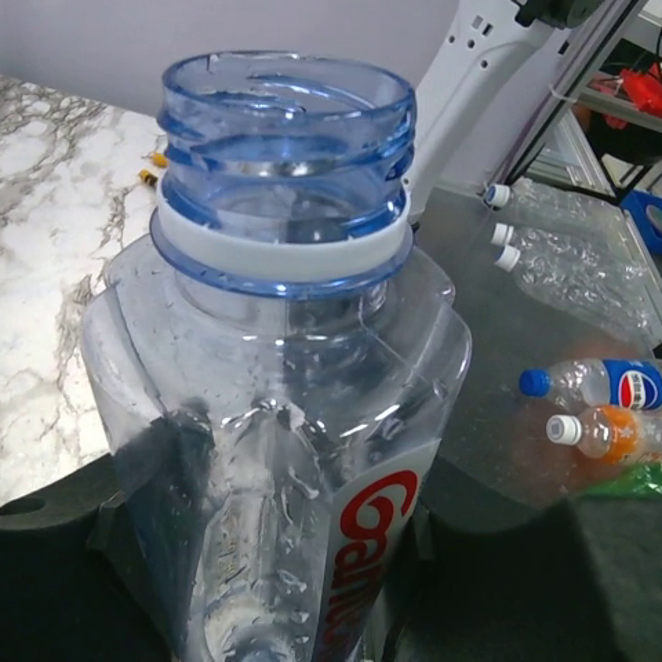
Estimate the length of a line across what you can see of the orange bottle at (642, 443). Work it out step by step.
Real size ≈ 5.5 cm
Endpoints: (641, 462), (646, 413)
Size in the image = √((646 − 641)² + (462 − 413)²) = 49 px
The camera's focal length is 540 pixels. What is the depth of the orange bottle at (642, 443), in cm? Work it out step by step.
Depth = focal length × real size ÷ size in the image = 540 × 5.5 ÷ 49 = 60.6 cm
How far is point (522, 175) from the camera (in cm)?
81.0
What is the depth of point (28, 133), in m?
0.649
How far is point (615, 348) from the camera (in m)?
0.714
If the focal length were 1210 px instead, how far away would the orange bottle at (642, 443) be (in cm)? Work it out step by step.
Depth = focal length × real size ÷ size in the image = 1210 × 5.5 ÷ 49 = 135.8 cm
